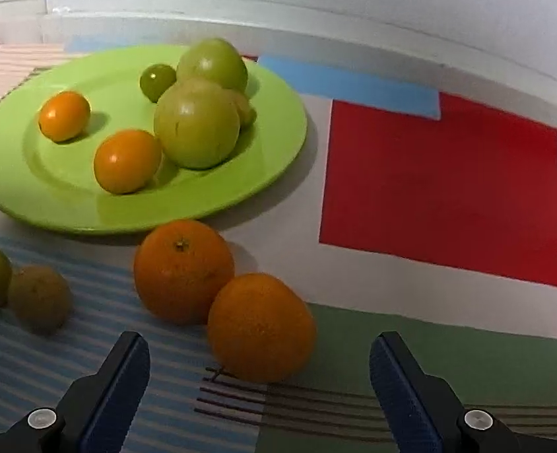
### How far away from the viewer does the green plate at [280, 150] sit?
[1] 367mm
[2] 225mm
2

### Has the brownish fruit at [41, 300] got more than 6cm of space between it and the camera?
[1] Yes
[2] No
1

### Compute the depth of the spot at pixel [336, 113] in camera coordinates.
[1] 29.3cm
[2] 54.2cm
1

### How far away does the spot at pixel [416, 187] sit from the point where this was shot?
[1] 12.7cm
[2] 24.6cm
2

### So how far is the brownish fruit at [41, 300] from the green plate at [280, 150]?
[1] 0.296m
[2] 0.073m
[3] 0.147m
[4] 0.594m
3

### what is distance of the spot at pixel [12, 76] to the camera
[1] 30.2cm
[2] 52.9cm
1

